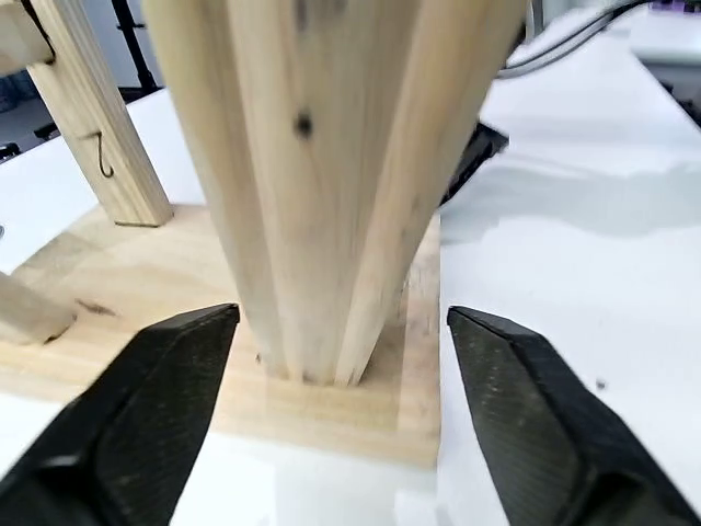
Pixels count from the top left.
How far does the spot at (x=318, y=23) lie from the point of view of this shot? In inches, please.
I'd say 2.5 in.
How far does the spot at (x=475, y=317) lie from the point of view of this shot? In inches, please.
I'd say 3.4 in.
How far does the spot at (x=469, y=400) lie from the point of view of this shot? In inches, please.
I'd say 3.4 in.
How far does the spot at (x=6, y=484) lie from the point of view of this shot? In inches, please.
I'd say 2.0 in.
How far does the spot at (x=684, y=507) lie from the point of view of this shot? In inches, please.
I'd say 1.9 in.
